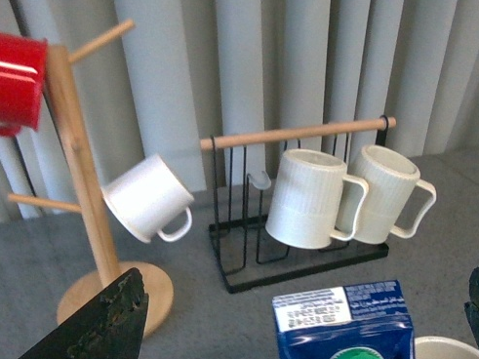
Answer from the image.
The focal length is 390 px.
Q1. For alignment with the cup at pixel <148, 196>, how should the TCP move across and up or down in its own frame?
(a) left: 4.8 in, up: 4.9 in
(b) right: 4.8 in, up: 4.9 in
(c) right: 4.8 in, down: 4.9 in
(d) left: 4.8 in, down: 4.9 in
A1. d

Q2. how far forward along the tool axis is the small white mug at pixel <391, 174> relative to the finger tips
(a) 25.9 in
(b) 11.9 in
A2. b

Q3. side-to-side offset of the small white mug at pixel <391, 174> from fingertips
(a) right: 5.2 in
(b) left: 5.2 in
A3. a

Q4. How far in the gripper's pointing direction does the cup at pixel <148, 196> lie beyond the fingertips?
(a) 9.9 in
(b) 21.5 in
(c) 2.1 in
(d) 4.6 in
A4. a

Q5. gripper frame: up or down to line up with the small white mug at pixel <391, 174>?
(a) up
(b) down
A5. b

